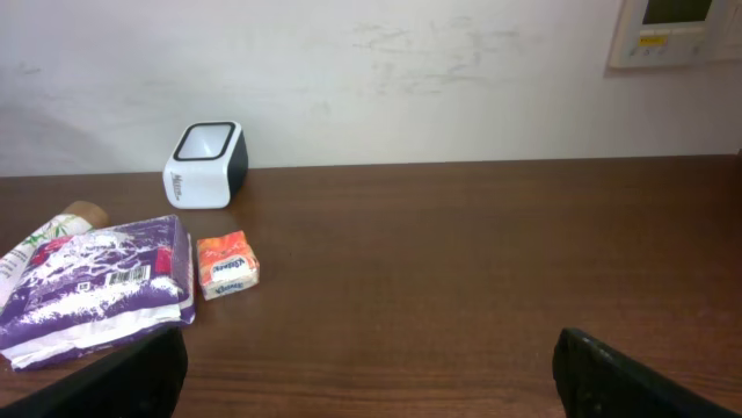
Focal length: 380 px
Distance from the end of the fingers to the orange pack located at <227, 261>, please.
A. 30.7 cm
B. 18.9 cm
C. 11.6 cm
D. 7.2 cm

A

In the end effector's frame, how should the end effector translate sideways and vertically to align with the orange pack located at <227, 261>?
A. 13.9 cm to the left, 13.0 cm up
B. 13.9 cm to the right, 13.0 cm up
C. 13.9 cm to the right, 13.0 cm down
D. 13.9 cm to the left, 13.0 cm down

D

